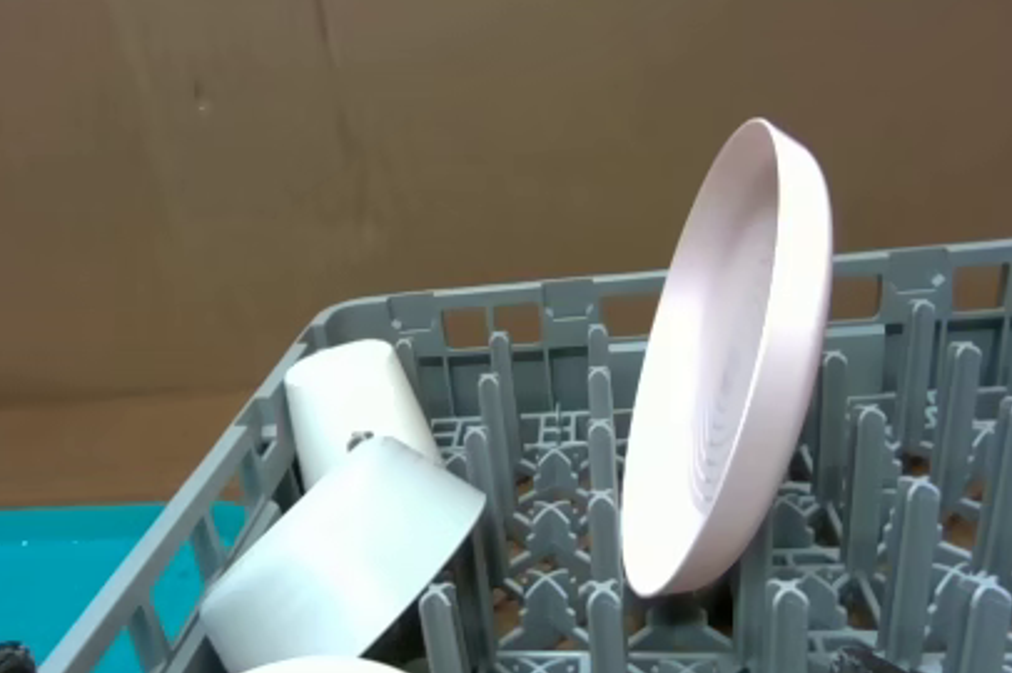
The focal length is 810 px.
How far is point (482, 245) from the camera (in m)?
0.603
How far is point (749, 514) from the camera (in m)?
0.239
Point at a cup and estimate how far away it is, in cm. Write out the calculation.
Location: (347, 387)
Opposite edges: (293, 422), (415, 398)
Apparent span = sqrt((415 - 293)^2 + (422 - 398)^2) = 124 px
Real span: about 6.0 cm
Distance = focal length * real span / apparent span = 810 * 6.0 / 124 = 39.2 cm
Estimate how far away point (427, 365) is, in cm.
51.1
